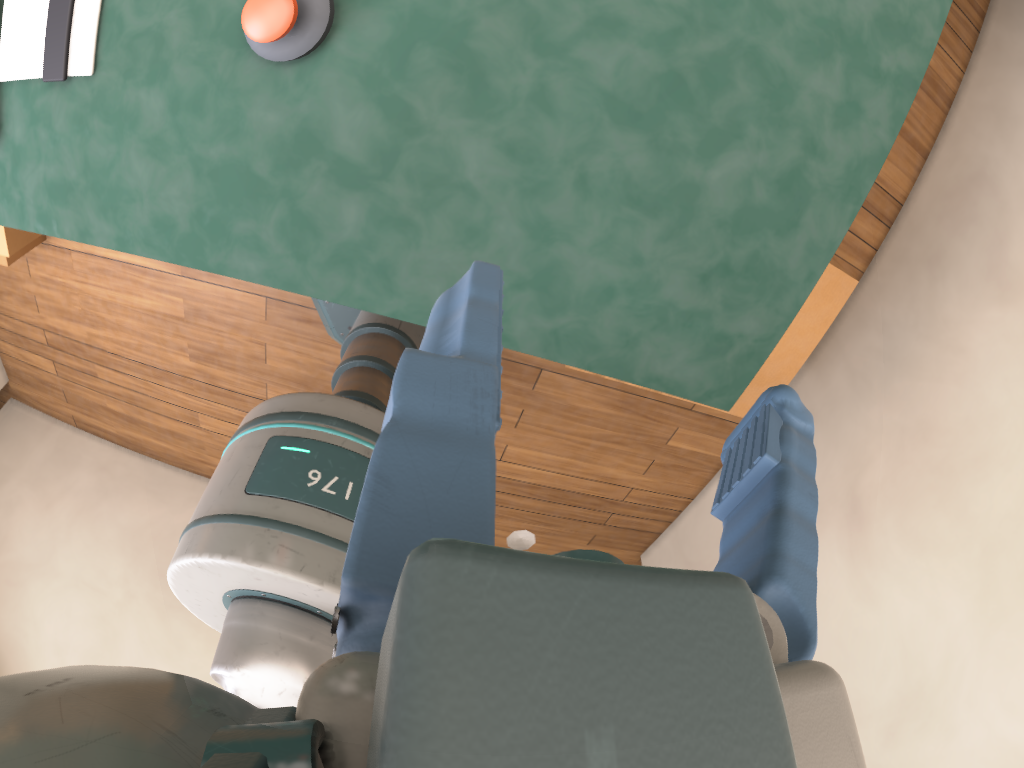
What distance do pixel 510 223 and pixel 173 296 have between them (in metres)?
1.428

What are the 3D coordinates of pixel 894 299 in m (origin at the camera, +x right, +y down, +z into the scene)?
(1.155, -0.255, 1.087)

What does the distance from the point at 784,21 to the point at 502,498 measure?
1.814m

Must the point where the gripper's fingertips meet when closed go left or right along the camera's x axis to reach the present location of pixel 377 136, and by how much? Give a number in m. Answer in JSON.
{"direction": "left", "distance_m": 0.121}

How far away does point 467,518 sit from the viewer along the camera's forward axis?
0.066 meters

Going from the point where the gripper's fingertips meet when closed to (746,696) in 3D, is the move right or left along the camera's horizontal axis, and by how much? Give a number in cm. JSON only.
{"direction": "right", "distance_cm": 2.4}

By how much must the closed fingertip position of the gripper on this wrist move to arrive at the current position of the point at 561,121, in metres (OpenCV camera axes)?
(0.052, -0.217, 0.238)

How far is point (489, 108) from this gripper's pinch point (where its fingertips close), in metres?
0.324

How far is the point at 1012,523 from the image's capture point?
1.931 ft

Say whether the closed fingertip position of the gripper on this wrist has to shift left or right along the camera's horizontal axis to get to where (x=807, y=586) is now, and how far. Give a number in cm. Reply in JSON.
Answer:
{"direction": "right", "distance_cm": 6.7}

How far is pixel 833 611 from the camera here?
3.397ft

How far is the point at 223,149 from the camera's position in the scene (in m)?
0.386

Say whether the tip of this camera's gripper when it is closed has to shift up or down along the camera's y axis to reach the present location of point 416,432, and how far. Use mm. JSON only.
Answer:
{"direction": "down", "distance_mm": 31}

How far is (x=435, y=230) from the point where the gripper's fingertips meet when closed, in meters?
0.341

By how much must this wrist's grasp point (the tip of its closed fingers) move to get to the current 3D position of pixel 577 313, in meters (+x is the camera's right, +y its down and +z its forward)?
(0.079, -0.055, 0.367)

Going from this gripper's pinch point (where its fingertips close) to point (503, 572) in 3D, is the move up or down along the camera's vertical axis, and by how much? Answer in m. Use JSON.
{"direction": "down", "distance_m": 0.036}

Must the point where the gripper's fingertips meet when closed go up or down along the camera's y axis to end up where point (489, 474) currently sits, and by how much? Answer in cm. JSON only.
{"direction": "down", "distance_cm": 3.7}

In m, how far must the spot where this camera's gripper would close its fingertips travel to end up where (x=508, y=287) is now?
0.357

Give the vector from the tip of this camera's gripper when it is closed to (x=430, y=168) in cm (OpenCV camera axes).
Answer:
(-7.1, -18.2, 26.6)

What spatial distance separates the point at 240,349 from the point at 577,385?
45.40 inches
